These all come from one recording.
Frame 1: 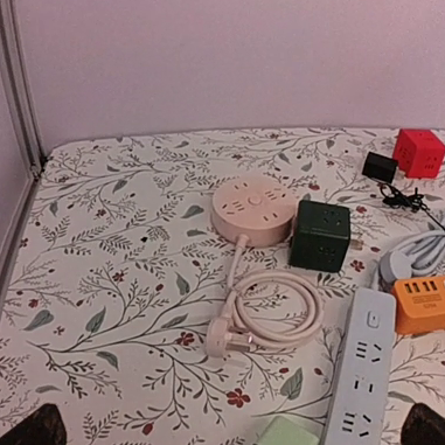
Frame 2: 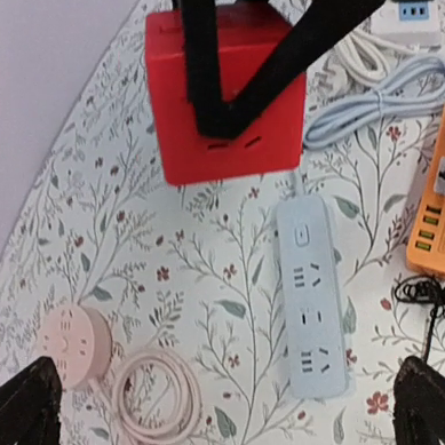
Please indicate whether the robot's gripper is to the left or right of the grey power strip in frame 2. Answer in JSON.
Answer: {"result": "left"}
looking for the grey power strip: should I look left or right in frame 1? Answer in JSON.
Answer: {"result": "right"}
